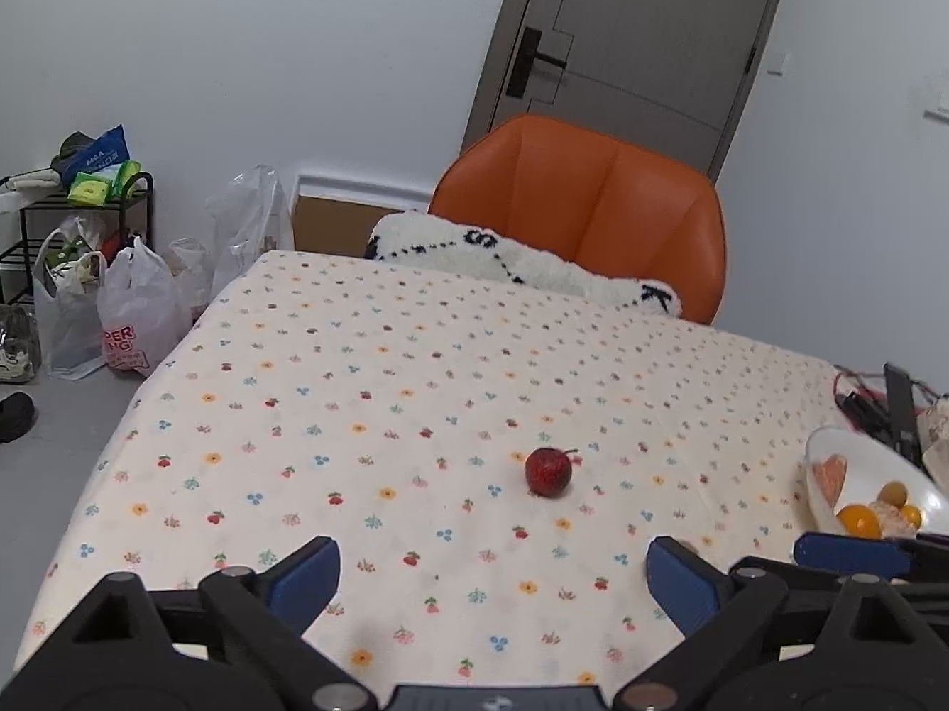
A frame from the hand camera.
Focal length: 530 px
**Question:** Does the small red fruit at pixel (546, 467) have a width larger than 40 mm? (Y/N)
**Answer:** N

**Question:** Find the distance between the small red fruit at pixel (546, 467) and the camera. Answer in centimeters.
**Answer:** 27.1 cm

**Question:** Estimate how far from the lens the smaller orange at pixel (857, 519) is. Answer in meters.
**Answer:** 0.271 m

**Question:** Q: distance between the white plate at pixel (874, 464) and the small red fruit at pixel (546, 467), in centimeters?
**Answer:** 30.6 cm

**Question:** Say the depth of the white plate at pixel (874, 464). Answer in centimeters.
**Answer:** 36.2 cm

